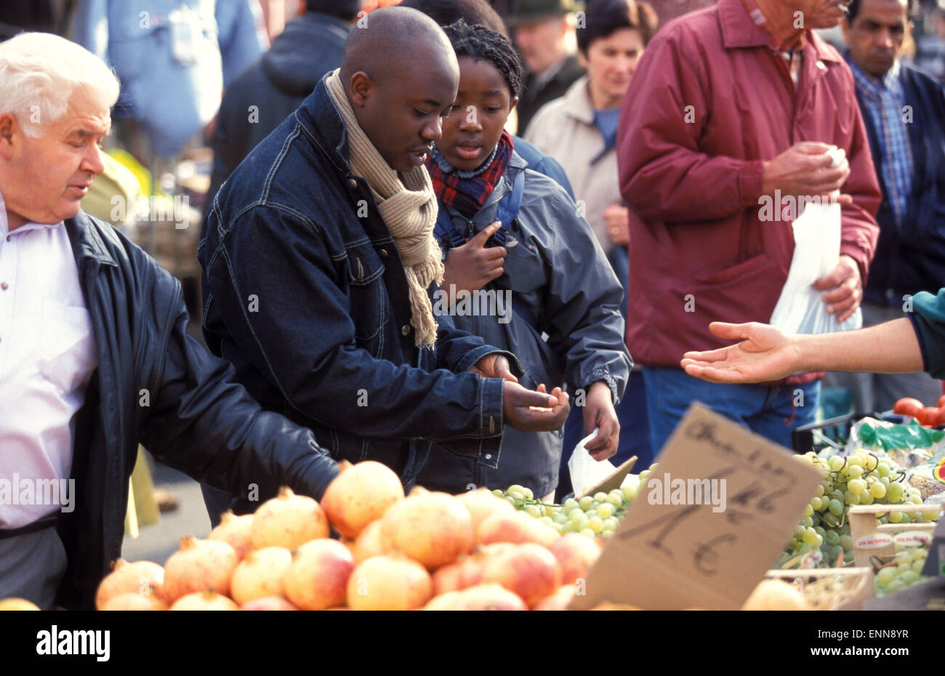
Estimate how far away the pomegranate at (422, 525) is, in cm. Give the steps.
Endpoints: (381, 530), (474, 530)
Physical size ≈ 9.8 cm
Size in the image = 474 - 381 = 93 px
Focal length ≈ 3090 px
Distance from the camera = focal length × physical size / size in the image = 3090 × 9.8 / 93 = 325.6 cm
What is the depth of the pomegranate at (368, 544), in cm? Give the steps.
Endpoints: (380, 520), (356, 562)
Physical size ≈ 5.1 cm
Size in the image = √((380 - 356)² + (562 - 520)²) = 48 px
Distance from the camera = focal length × physical size / size in the image = 3090 × 5.1 / 48 = 328.3 cm
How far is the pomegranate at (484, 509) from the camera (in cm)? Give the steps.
Endpoints: (474, 527), (514, 508)
Physical size ≈ 4.8 cm
Size in the image = √((514 - 474)² + (527 - 508)²) = 44 px
Distance from the camera = focal length × physical size / size in the image = 3090 × 4.8 / 44 = 337.1 cm
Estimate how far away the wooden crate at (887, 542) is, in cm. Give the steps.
Endpoints: (847, 514), (942, 510)
Physical size ≈ 11.0 cm
Size in the image = √((942 - 847)² + (514 - 510)²) = 95 px
Distance from the camera = focal length × physical size / size in the image = 3090 × 11.0 / 95 = 357.8 cm
